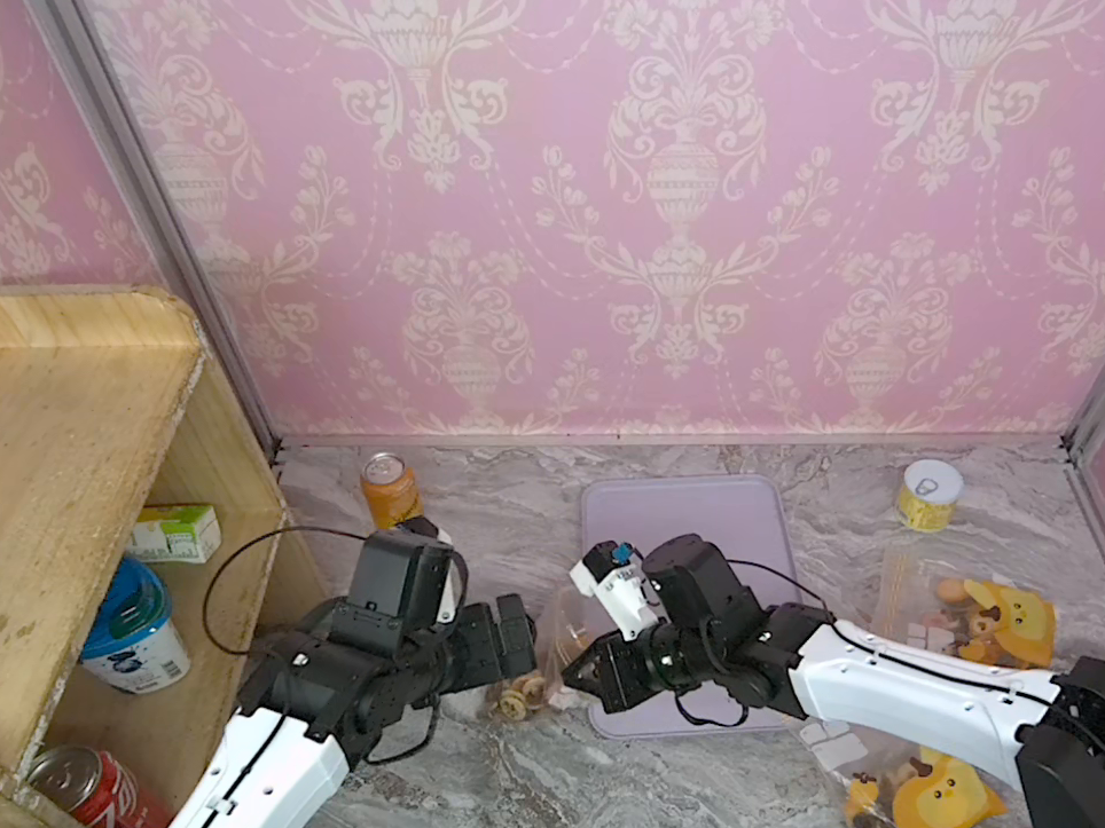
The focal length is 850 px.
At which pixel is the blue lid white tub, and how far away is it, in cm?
(132, 647), 68.3 cm
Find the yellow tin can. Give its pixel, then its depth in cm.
(929, 493), 109.4 cm
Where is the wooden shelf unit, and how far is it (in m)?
(71, 536), 0.582 m
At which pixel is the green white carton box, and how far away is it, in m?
(162, 531), 0.793 m
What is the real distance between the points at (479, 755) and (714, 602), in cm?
39.4
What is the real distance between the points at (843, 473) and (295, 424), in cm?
79.6
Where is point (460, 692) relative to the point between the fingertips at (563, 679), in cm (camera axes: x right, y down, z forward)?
-7.2, -1.7, -14.5
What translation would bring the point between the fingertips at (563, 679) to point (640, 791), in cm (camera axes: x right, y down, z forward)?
7.6, 13.4, 7.5
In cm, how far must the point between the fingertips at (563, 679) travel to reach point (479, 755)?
17.4
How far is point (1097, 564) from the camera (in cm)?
109.6
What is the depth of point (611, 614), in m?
0.770
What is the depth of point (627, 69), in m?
0.865
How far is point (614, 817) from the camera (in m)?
0.893
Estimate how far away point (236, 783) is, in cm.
47.0
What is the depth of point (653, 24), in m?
0.834
